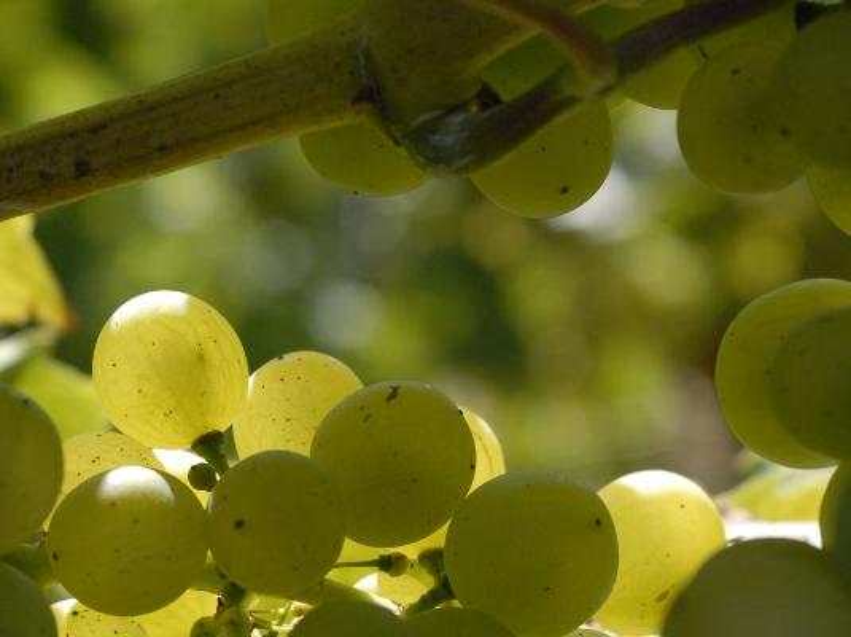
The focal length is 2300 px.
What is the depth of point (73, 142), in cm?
20.1
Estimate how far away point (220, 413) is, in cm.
23.0
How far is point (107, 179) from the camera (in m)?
0.201
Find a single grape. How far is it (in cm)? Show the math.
Location: (396, 461)
Edges: (388, 382), (403, 543)
Apparent size = √((403 − 388)² + (543 − 382)²) = 162 px
Real size ≈ 1.5 cm
Depth = focal length × real size / apparent size = 2300 × 1.5 / 162 = 21.3 cm
